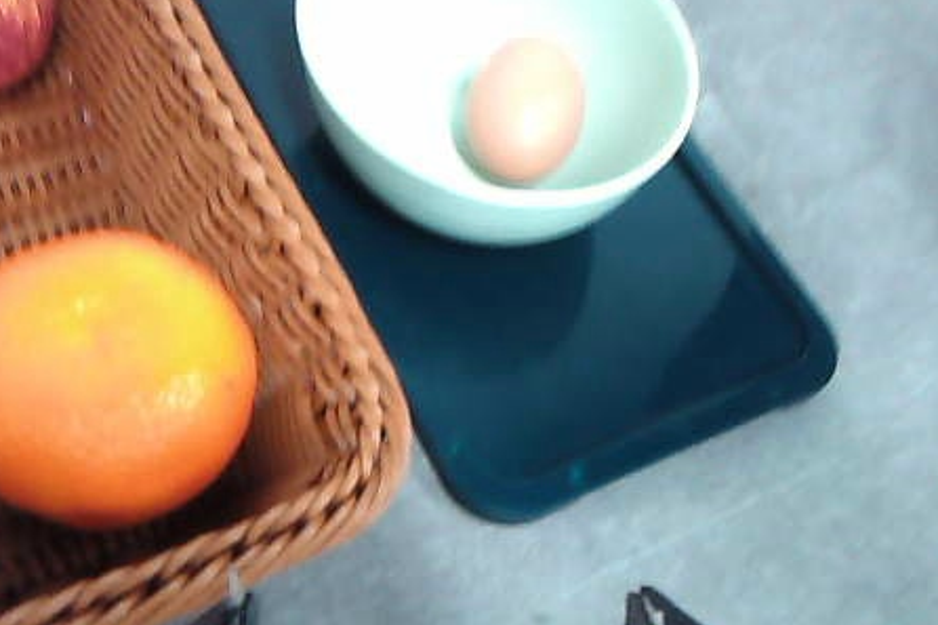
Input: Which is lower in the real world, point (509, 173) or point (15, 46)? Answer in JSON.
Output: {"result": "point (509, 173)"}
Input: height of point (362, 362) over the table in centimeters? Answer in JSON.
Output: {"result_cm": 6.5}
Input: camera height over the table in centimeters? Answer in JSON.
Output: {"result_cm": 28.5}
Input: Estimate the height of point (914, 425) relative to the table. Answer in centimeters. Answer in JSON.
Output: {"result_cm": 0.0}
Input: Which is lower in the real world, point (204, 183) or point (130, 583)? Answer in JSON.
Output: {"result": "point (204, 183)"}
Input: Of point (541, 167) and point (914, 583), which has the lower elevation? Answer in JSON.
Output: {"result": "point (914, 583)"}
